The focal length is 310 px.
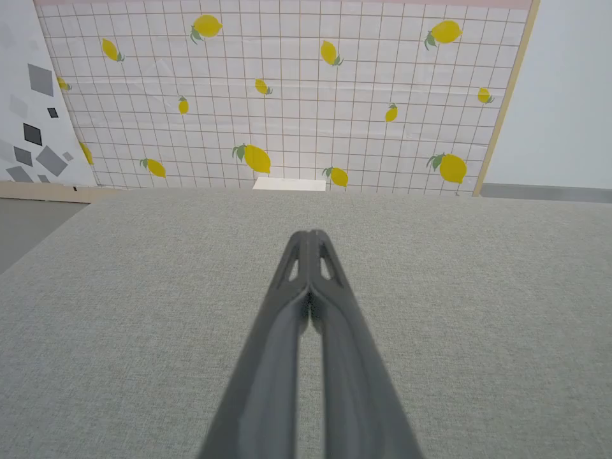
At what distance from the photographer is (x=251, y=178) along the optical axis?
3.263 feet

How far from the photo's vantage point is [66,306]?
27.0 centimetres

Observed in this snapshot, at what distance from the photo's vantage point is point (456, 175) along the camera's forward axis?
0.941 metres

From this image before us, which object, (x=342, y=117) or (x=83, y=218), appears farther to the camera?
(x=342, y=117)

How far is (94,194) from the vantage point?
3.521 ft

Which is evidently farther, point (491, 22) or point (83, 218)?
point (491, 22)

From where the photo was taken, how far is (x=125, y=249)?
0.336 metres

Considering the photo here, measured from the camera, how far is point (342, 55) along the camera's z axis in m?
0.780

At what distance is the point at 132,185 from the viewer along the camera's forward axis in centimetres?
102.9

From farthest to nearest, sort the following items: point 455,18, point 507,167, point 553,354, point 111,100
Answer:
point 507,167 → point 111,100 → point 455,18 → point 553,354

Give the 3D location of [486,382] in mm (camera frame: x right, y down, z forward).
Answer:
(123, 104, 214)

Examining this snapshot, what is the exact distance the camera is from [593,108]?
972 mm

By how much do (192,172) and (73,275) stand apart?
75.1 centimetres

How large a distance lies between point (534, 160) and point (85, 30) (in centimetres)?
145.7

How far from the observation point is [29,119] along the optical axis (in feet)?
3.055

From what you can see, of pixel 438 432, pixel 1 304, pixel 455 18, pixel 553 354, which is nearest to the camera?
pixel 438 432

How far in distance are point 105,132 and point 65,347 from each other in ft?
3.030

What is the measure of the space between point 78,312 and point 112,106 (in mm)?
857

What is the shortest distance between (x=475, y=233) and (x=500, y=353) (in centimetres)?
16.5

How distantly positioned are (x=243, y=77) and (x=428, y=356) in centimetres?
82.4

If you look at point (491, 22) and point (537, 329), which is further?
point (491, 22)

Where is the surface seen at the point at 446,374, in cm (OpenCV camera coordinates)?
(9.7, 10.0, 21.8)

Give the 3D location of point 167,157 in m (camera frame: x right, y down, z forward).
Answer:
(-0.444, -0.234, 0.977)
